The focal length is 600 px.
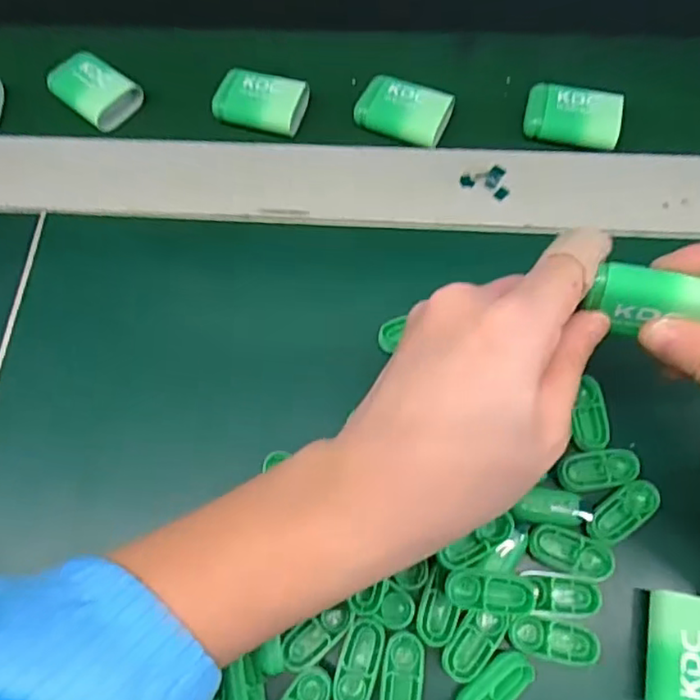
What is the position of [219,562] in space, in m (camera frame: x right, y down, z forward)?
(-0.040, 0.065, 0.183)

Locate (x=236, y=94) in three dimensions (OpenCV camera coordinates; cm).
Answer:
(-6.5, -14.7, 34.5)

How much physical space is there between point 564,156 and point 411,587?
9.54 inches

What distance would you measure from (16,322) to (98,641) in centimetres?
19.1

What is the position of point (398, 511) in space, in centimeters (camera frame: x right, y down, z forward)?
(1.5, 5.1, 18.7)

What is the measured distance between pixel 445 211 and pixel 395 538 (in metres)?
0.19

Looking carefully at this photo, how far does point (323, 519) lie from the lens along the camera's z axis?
186 mm

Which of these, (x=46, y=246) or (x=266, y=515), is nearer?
(x=266, y=515)

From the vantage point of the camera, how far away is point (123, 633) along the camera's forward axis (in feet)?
0.57

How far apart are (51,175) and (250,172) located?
11.1cm

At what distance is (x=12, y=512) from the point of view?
0.27 meters

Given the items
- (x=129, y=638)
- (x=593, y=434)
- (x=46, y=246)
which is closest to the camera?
(x=129, y=638)

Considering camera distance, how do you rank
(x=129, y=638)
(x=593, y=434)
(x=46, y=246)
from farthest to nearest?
(x=46, y=246), (x=593, y=434), (x=129, y=638)

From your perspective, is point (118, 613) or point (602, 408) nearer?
point (118, 613)

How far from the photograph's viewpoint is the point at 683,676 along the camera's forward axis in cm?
22.4

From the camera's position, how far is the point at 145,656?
17.3 cm

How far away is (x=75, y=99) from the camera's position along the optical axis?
351 mm

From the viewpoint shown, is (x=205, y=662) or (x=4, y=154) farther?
(x=4, y=154)

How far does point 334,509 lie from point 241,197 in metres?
0.20

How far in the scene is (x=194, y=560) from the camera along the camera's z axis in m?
0.19

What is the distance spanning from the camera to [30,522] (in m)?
0.27

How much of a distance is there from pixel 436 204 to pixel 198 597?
0.23 metres

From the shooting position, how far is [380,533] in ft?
0.61
